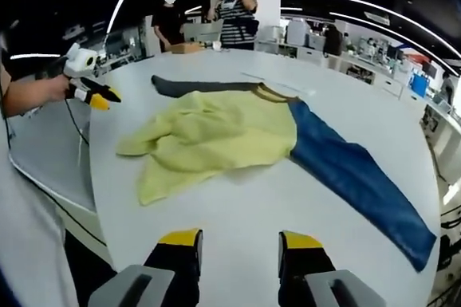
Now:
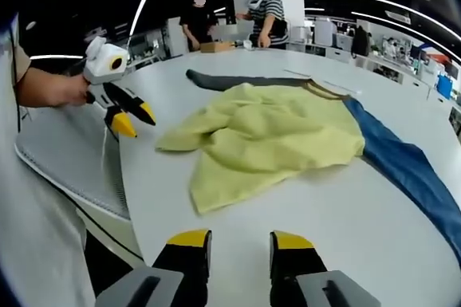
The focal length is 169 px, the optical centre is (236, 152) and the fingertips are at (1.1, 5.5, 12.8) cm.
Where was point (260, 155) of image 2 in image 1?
[190, 158]
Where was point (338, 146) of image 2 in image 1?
[261, 148]
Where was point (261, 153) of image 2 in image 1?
[191, 156]
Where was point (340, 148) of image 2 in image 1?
[263, 150]
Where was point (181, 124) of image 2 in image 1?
[135, 132]
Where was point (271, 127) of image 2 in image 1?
[203, 134]
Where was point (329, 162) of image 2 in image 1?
[249, 163]
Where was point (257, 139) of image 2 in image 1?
[190, 144]
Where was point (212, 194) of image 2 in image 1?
[152, 189]
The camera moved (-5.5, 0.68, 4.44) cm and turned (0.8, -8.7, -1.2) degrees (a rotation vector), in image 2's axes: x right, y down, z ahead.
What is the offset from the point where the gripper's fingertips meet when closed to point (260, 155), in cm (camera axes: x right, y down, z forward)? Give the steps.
Match in image 1: (190, 158)
Lens distortion: small
Without the rotation = (190, 158) rotated by (-0.8, 8.7, 1.2) degrees = (217, 159)
Disparity in x = 217 - 260 = -43 px
Pixels from centre = 217 - 236 = -19 px
Depth = (focal length × move right - pixels from centre × move ahead) / disparity = (169 × (-5.5) - (-19) × 4.44) / (-43) = (-929.5 - (-84.36)) / (-43) = -845.14 / (-43) = 19.7 cm
Right of the camera = (x - centre x) × depth / focal length = (260 - 236) × 19.7 / 169 = 2.8 cm
Down from the camera = (y - centre y) × depth / focal length = (155 - 152) × 19.7 / 169 = 0.3 cm
From the fingertips = (right, down, depth) - fingertips = (2.8, 0.3, 19.7) - (1.1, 5.5, 12.8) = (1.7, -5.2, 6.9) cm
Between the fingers? no
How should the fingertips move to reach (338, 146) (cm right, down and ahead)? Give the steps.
Match in image 1: (261, 148)
Lens distortion: too large to triangulate
Depth ≈ 18.0 cm
Right of the camera ≈ 12.5 cm
Down from the camera ≈ -0.8 cm
From the fingertips = (right, down, depth) - fingertips = (12.5, -0.8, 18.0) - (1.1, 5.5, 12.8) = (11.4, -6.3, 5.2) cm
Between the fingers? no
